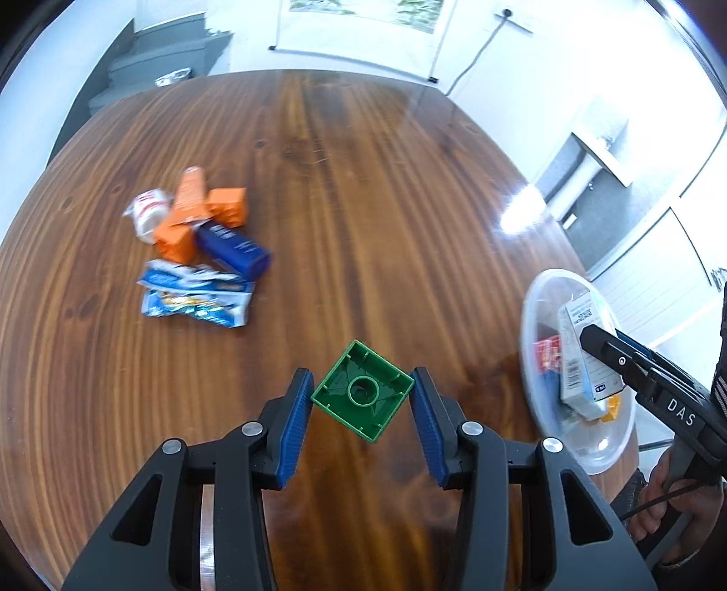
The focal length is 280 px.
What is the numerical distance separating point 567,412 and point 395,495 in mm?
168

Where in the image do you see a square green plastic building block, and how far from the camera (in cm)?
(362, 390), 11.2 cm

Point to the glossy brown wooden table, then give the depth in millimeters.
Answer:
(364, 191), 290 millimeters

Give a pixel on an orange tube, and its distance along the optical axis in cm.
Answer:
(189, 197), 20.6 cm

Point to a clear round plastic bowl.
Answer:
(586,448)

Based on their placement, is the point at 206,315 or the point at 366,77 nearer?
the point at 206,315

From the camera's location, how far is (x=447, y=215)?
299 millimetres

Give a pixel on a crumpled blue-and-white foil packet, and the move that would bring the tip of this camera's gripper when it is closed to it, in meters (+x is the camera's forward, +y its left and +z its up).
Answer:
(196, 298), offset (0.042, 0.113, 0.038)

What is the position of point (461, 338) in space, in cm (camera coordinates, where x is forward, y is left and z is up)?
(22.6, -8.8, -2.9)

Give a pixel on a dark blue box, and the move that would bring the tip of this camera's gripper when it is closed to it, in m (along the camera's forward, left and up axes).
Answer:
[234, 249], offset (0.067, 0.095, 0.076)

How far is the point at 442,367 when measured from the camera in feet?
0.688

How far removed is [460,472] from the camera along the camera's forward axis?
0.062 m

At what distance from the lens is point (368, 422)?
105 mm

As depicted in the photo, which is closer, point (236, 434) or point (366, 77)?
point (236, 434)

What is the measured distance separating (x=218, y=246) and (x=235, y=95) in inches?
16.36

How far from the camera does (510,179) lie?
39.4cm

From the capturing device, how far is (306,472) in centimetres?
15.6

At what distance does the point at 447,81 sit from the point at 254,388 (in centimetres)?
126.3

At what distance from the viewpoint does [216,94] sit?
0.383m

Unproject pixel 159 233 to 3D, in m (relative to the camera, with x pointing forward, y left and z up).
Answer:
(0.180, 0.161, 0.057)

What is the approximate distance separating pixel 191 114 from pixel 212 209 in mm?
318

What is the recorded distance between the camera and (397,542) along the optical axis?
140 millimetres
